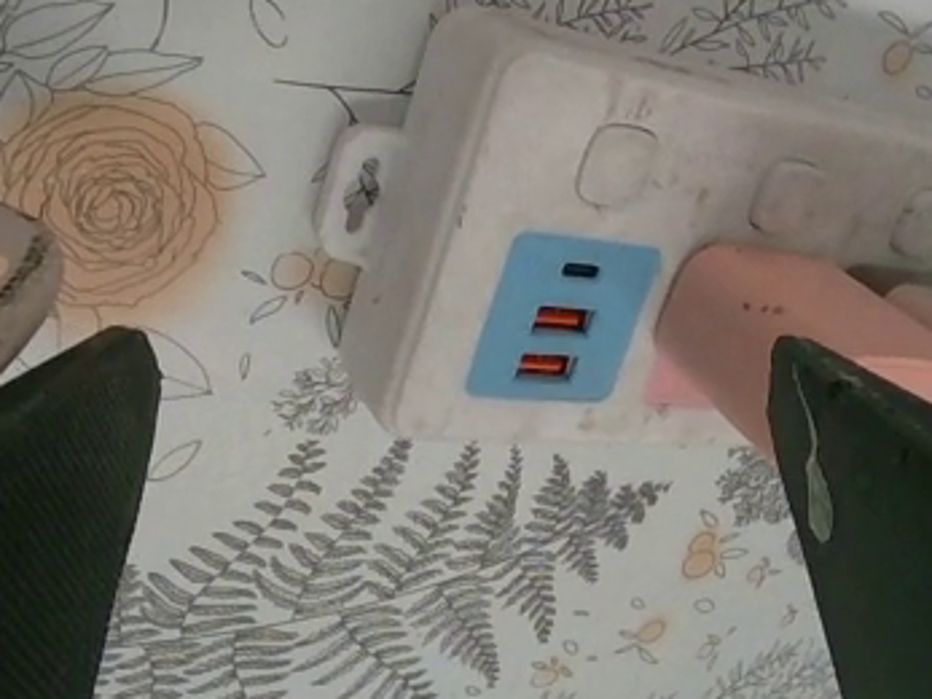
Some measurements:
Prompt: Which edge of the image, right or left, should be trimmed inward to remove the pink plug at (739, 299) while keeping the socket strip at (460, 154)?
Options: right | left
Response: right

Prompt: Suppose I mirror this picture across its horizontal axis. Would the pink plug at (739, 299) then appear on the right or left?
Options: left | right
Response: right

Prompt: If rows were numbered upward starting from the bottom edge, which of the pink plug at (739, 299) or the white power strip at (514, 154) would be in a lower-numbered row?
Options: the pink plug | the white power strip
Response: the pink plug

